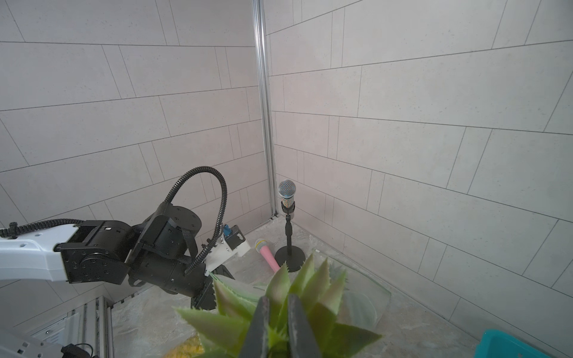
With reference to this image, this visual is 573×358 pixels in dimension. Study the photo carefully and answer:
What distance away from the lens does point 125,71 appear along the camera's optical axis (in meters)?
0.557

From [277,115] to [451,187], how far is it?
1.975ft

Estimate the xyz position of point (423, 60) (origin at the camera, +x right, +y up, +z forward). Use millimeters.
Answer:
(294, 243, 403)

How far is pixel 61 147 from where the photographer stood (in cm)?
52.3

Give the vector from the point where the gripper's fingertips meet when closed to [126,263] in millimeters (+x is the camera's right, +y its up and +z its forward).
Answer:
(-228, -52, 207)

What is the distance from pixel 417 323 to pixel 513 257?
0.864 ft

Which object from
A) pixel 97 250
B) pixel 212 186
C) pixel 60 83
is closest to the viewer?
pixel 97 250

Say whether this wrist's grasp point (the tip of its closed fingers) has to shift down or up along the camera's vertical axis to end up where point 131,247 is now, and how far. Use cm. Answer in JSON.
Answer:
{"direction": "down", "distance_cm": 3.3}

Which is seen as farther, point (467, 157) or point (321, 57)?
point (321, 57)

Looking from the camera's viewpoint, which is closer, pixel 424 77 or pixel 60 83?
pixel 424 77

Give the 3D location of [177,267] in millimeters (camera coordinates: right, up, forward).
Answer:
(-169, -123, 341)

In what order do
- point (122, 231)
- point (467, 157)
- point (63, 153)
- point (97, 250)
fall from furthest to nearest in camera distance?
point (63, 153) → point (467, 157) → point (122, 231) → point (97, 250)

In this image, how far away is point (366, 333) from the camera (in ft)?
0.292

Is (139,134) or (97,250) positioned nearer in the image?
(97,250)

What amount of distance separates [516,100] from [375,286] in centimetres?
52.4

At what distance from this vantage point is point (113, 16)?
1.682 feet

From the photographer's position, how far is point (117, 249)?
0.946 feet

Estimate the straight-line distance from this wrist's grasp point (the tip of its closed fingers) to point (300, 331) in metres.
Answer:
0.027

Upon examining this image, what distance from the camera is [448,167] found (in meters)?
0.434

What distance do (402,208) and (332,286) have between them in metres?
0.538

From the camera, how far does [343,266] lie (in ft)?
2.271

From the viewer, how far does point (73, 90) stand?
1.665 feet

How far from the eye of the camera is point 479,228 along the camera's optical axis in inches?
16.85

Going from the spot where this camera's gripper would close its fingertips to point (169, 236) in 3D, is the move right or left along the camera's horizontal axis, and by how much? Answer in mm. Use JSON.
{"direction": "left", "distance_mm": 171}

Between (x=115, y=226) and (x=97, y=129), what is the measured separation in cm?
39.8

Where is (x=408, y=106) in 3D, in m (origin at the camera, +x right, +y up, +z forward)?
(0.294, 0.176, 0.451)

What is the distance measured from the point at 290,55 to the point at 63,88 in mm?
619
